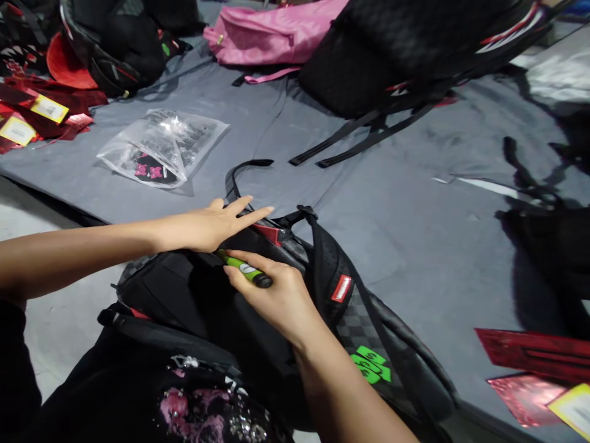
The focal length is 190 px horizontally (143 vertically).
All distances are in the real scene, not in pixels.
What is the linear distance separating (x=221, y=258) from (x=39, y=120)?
2.275ft

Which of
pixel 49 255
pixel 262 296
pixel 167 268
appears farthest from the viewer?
pixel 167 268

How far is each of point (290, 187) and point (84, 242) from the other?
492 mm

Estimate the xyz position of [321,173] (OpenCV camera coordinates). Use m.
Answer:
(0.061, -0.167, 0.628)

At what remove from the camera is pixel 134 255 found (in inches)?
5.63

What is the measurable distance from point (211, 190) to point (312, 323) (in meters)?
0.37

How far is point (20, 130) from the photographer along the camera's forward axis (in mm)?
236

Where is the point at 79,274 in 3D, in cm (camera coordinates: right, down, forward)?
(-18.0, 6.8, 11.2)

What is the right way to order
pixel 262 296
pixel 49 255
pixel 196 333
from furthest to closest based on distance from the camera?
pixel 196 333
pixel 262 296
pixel 49 255

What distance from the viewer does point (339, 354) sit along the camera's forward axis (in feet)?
0.77

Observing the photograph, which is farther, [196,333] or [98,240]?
[196,333]

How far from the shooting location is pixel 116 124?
16.54 inches

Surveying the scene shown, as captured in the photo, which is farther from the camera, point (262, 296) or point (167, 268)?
point (167, 268)

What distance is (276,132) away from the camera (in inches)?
25.31

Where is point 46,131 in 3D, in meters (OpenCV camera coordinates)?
(-0.612, -0.345, 0.287)

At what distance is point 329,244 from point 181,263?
0.22 metres

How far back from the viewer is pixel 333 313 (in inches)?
12.75

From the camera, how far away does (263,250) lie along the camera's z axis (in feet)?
1.05

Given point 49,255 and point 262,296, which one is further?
point 262,296

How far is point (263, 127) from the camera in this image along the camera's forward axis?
2.084ft

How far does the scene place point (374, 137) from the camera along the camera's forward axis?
30.81 inches

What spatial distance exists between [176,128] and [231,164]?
0.596 feet

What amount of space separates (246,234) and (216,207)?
74 mm
